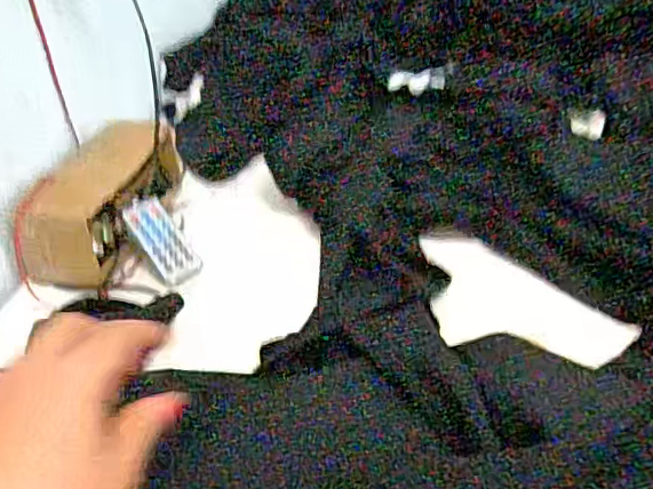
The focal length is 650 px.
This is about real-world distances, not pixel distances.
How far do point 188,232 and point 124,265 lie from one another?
71mm

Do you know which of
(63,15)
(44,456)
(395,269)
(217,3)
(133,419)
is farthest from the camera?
(217,3)

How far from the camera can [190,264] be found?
57.7cm

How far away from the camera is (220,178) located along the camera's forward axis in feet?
2.31

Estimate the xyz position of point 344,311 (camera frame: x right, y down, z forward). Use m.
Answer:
(0.013, 0.049, 0.478)

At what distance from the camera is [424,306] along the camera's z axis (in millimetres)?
479

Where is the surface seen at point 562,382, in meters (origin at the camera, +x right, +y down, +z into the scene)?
(0.146, 0.086, 0.407)

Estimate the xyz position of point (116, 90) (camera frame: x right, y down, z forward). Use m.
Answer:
(-0.233, -0.170, 0.708)

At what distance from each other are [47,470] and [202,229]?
403 mm

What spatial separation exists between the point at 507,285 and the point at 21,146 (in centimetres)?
44.3

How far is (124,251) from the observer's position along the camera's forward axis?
23.00 inches

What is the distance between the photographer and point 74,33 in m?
0.64

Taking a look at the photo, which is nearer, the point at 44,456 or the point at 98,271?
the point at 44,456

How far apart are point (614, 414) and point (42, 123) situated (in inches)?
21.07

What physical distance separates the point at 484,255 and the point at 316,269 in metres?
0.15

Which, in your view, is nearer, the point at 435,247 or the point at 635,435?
the point at 635,435

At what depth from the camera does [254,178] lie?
704mm

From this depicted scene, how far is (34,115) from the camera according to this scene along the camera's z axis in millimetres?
595

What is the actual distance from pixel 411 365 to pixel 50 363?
0.25m

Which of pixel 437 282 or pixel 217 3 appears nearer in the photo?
pixel 437 282

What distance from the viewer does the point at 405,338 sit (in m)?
0.46

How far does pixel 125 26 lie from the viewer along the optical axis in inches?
28.00

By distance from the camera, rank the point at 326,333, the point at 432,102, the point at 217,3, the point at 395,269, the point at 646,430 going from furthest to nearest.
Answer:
the point at 217,3, the point at 432,102, the point at 395,269, the point at 326,333, the point at 646,430
